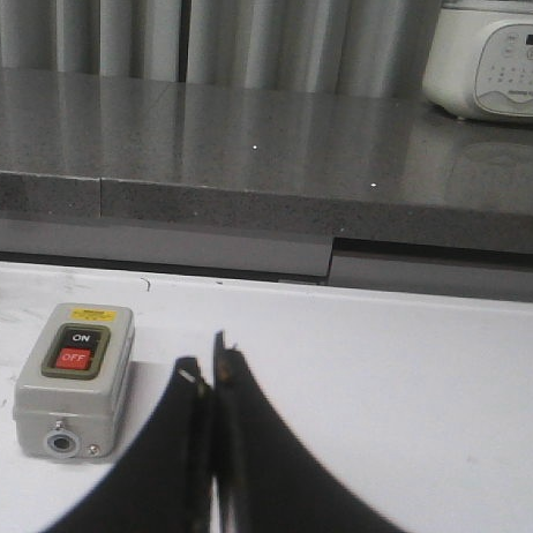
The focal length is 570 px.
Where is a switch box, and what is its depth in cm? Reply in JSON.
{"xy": [72, 383], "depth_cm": 32.3}
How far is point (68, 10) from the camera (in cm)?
105.4
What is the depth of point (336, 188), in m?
0.538
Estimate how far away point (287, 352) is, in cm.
45.3
